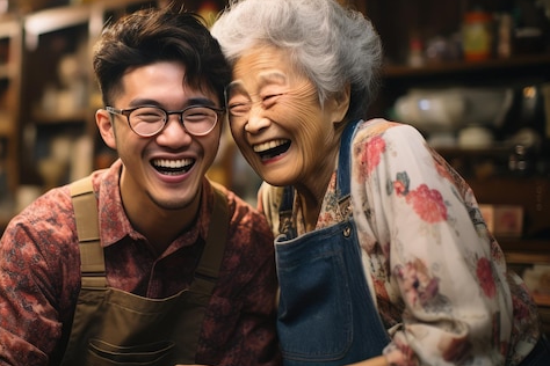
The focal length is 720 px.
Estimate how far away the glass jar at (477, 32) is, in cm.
318.8
